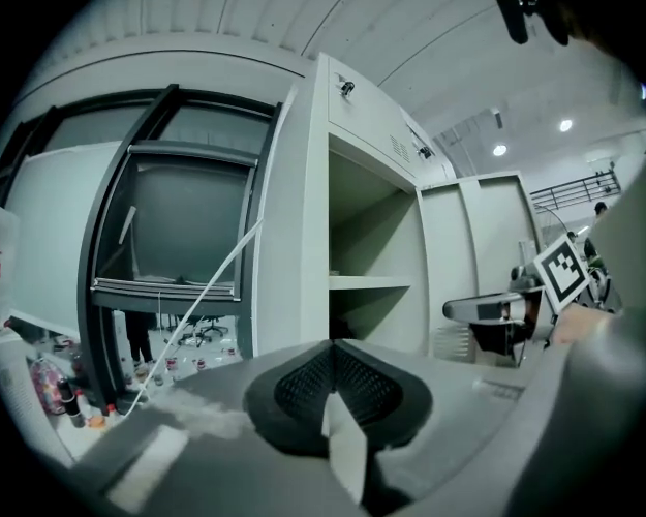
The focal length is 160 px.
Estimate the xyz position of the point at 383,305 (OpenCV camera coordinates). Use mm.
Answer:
(164, 128, 395)

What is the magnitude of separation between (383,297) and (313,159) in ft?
1.201

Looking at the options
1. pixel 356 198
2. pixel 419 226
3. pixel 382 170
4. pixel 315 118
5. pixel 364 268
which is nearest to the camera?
pixel 315 118

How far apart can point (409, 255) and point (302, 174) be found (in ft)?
1.003

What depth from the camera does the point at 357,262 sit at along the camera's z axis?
0.496 meters

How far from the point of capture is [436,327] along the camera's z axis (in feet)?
0.860

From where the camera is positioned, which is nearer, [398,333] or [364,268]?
[398,333]

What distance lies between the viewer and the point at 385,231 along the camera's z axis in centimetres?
41.2

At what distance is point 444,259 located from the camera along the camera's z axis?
0.893 ft

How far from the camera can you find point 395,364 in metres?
0.065

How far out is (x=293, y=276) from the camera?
0.510 ft

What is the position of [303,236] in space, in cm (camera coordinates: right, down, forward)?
(-1.9, -2.1, 14.8)

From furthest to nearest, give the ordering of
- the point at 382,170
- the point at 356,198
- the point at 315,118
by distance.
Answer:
the point at 356,198
the point at 382,170
the point at 315,118

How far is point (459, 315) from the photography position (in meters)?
0.160

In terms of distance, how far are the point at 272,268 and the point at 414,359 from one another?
18.5 cm

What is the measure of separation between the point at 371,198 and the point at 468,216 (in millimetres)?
237

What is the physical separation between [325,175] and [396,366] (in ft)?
0.630

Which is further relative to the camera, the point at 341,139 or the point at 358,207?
the point at 358,207

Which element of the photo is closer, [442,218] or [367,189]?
[442,218]

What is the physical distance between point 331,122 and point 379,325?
1.544 ft

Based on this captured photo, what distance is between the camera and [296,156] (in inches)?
7.59

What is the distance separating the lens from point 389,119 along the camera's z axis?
1.054 ft

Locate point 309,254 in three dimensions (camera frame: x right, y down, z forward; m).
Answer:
(-0.013, -0.003, 0.148)
